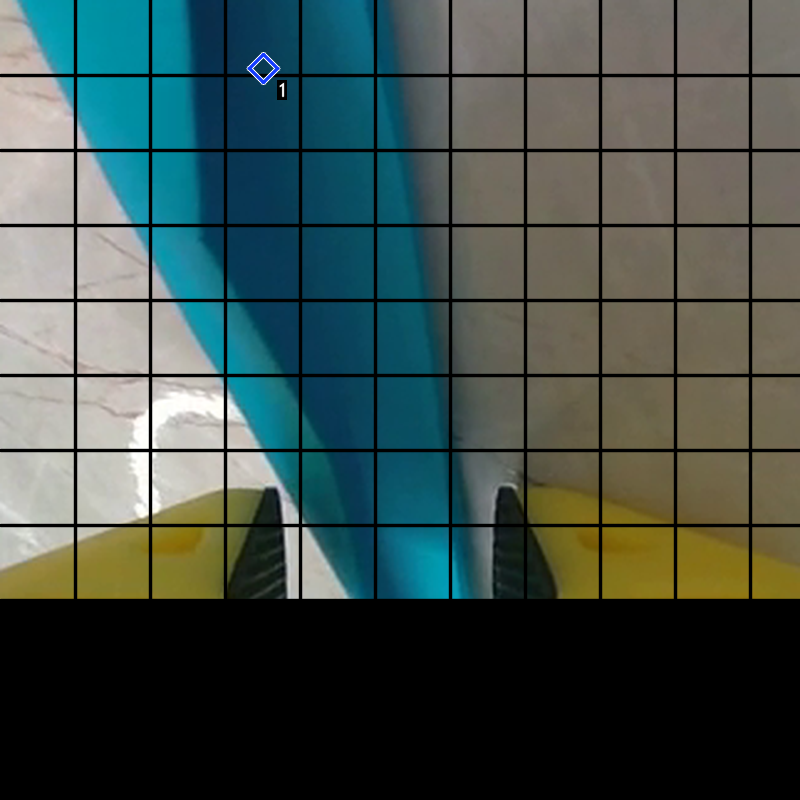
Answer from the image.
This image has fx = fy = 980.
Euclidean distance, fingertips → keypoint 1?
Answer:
4.6 centimetres away.
